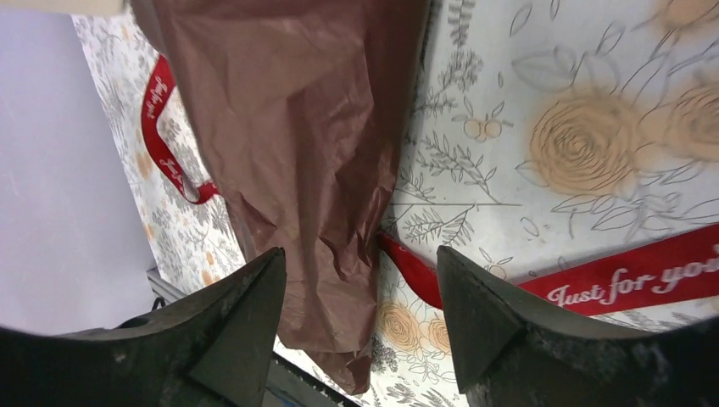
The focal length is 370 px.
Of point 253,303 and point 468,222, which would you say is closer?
point 253,303

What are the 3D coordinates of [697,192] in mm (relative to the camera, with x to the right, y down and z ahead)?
(118, -5, 128)

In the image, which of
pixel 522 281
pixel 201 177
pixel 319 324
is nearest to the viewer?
pixel 522 281

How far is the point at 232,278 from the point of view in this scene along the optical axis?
105mm

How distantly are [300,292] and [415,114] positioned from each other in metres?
0.147

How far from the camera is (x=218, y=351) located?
0.080 metres

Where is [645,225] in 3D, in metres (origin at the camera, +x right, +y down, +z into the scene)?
(0.110, 0.007, 0.141)

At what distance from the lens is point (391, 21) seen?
0.503ft

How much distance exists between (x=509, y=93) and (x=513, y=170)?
0.035 meters

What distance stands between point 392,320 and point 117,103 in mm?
553

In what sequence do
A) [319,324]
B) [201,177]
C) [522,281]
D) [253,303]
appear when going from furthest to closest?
[201,177] > [319,324] > [522,281] > [253,303]

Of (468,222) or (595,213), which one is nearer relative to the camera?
(595,213)

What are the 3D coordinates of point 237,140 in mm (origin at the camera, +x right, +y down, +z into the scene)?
(-71, -38, 208)

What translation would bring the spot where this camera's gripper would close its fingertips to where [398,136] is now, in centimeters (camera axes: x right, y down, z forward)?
(1.8, -5.4, 3.6)

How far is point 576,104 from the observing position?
0.474 ft

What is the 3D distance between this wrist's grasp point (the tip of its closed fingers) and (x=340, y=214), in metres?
0.057

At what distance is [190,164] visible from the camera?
1.422 ft

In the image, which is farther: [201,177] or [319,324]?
[201,177]

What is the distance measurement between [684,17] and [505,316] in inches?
4.66

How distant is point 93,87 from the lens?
696 mm

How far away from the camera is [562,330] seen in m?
0.063

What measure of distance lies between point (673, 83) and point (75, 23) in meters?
0.780

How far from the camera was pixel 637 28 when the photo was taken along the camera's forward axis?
0.125 m

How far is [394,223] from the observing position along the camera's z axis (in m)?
0.233

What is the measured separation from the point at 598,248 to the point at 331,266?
5.42 inches

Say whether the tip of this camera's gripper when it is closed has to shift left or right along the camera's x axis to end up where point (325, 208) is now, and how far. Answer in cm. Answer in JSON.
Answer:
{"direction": "left", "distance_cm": 2.0}

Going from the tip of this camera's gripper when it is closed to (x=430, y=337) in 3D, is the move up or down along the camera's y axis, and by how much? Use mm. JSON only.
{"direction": "down", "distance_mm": 68}
